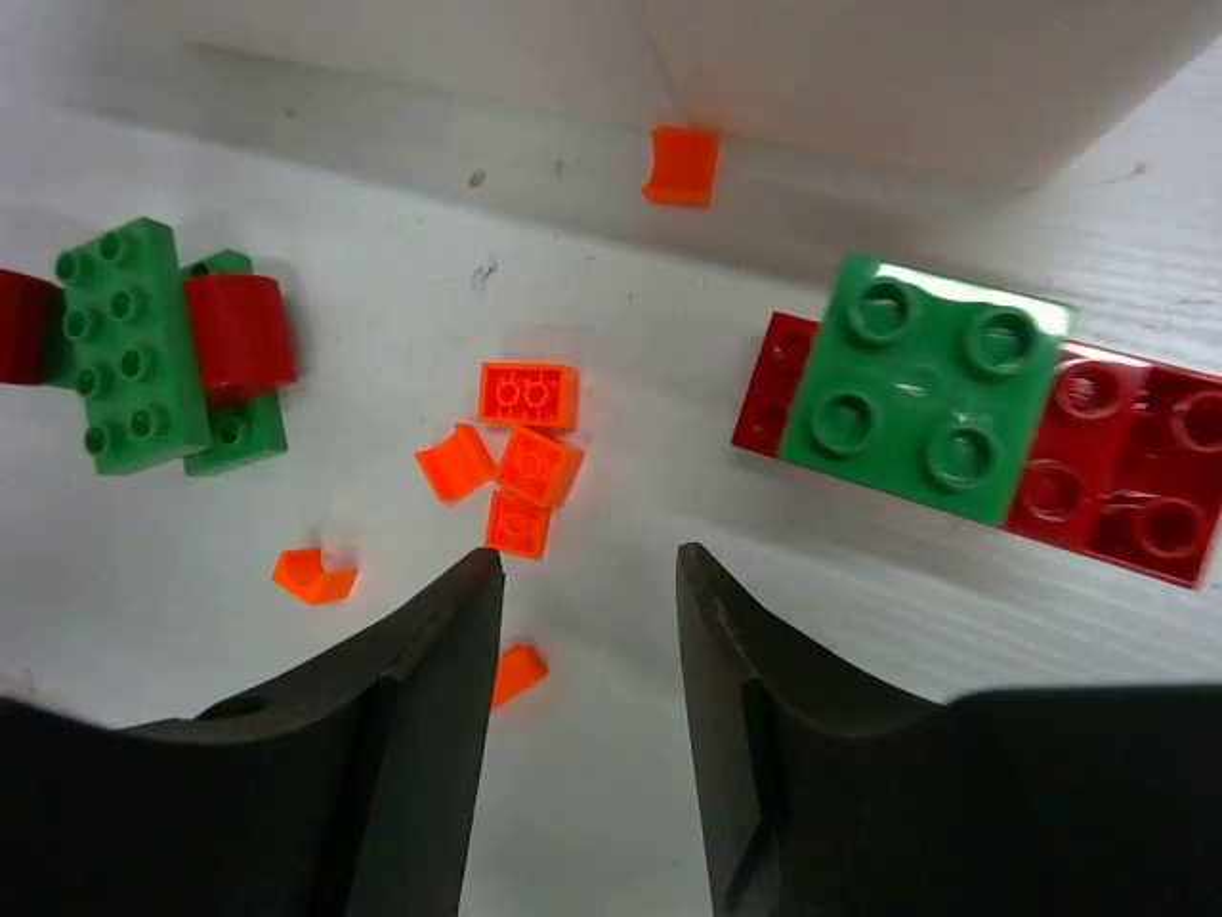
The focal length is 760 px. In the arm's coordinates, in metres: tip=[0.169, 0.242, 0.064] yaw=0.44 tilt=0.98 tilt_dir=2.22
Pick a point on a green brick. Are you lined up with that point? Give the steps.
Green brick: pixel (927, 381)
Where the gripper would land if lowered straight down: (650, 550)
Gap right in the image ≈ 0.060 m
Gap up in the image ≈ 0.027 m
Image right, in the arm's axes = (cos(yaw), sin(yaw)) = (cos(0.44), sin(0.44)) = (0.905, 0.426)
Image up, in the arm's axes = (-sin(yaw), cos(yaw)) = (-0.426, 0.905)
Move = gap right × image right + gap up × image up = 0.060 × (0.905, 0.426) + 0.027 × (-0.426, 0.905) = (0.043, 0.050) m
New position = tip + move = (0.169, 0.242) + (0.043, 0.050) = (0.212, 0.292) m
Distance to move = √(0.043² + 0.050²) = 0.066 m
Lined up (within 0.02 m)? 0.066 ≥ 0.02, so no
